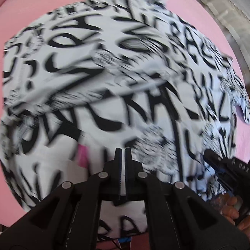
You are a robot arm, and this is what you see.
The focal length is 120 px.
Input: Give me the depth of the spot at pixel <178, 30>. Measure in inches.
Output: 10.5 in
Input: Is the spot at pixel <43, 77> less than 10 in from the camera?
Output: Yes
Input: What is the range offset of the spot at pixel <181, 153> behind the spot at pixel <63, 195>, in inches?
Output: 6.5 in
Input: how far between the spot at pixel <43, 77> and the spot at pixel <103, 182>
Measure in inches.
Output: 8.4 in
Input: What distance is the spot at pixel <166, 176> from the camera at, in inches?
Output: 8.3 in
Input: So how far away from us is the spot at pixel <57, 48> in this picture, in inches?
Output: 7.1 in
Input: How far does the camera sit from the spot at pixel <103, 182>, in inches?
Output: 3.0 in
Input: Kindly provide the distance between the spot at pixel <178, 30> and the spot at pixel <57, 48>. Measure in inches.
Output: 14.4 in
